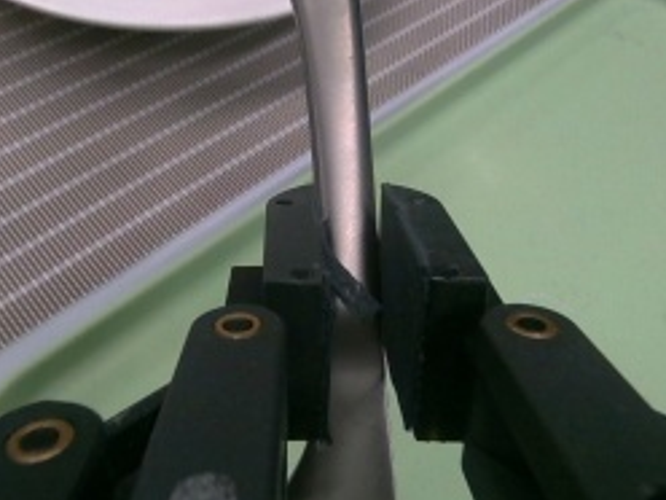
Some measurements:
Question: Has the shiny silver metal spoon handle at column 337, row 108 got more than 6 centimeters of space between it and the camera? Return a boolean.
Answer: True

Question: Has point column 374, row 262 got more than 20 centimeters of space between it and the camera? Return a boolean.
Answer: False

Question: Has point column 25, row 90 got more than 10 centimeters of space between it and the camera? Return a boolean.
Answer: True

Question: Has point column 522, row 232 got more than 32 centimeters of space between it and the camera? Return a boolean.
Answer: False

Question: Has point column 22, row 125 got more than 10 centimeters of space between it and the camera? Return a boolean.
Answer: True

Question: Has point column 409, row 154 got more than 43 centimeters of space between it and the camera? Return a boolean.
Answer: False

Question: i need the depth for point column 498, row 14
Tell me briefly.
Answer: Point column 498, row 14 sits 28.5 centimeters from the camera.

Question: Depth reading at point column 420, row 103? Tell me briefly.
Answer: Point column 420, row 103 is at a depth of 22.3 centimeters.

